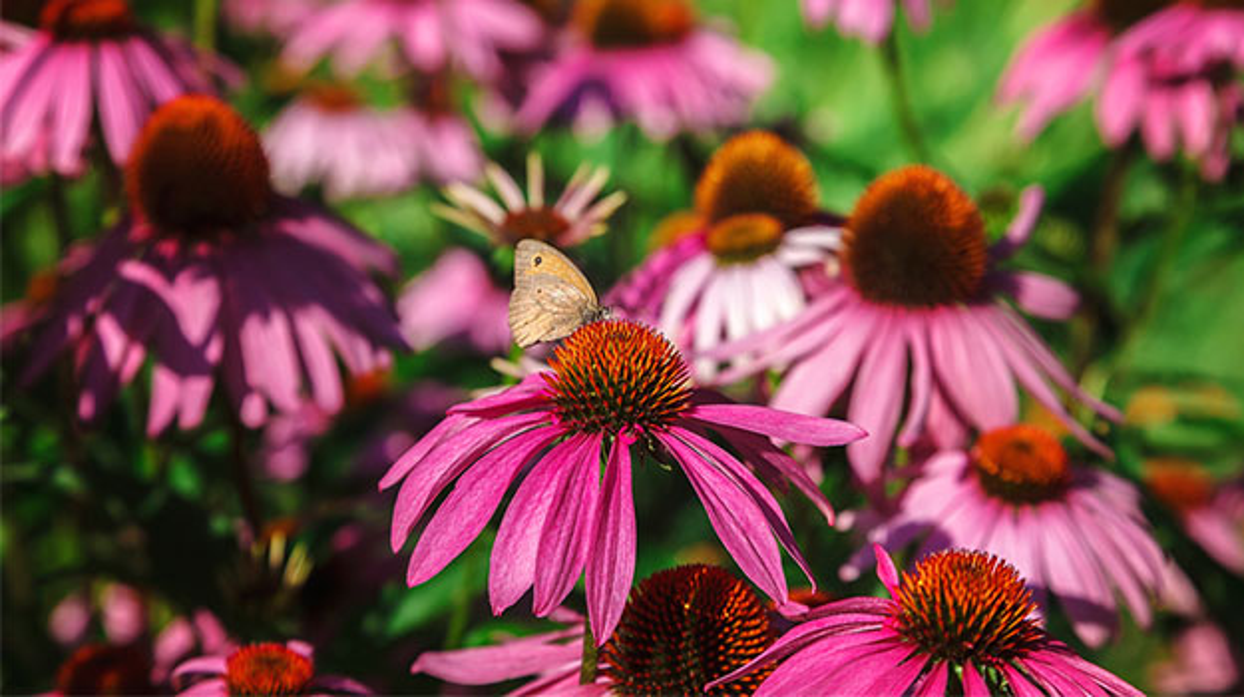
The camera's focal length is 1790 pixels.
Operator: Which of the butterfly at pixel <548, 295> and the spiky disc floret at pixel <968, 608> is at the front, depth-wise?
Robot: Between the spiky disc floret at pixel <968, 608> and the butterfly at pixel <548, 295>, the nearer to the camera turns out to be the spiky disc floret.
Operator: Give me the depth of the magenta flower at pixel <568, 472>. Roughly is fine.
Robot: The distance from the camera to the magenta flower at pixel <568, 472> comes out to 35 cm.
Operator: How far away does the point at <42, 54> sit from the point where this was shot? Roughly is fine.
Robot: Looking through the camera, the point at <42, 54> is about 52 cm away.
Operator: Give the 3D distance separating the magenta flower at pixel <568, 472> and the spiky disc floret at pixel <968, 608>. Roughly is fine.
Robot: The real-world distance between the magenta flower at pixel <568, 472> and the spiky disc floret at pixel <968, 608> is approximately 8 cm.
